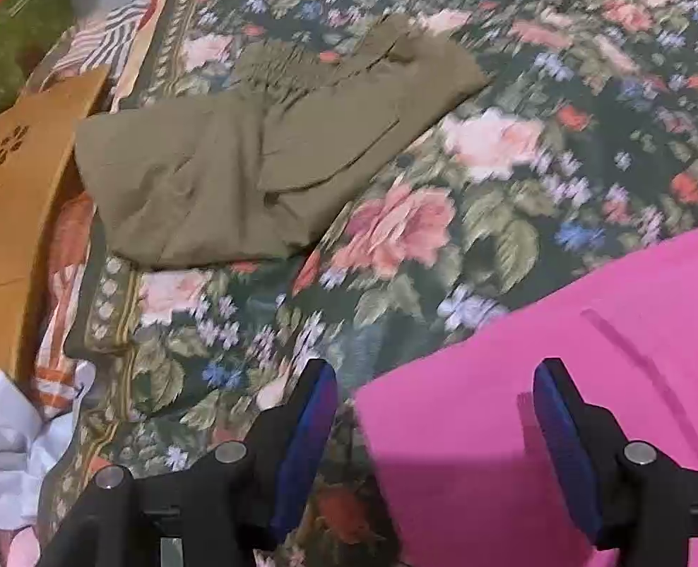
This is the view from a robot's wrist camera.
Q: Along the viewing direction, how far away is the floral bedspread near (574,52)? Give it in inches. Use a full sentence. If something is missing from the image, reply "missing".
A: The distance between the camera and the floral bedspread near (574,52) comes out to 10.0 inches.
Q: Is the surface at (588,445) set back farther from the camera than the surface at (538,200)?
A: nope
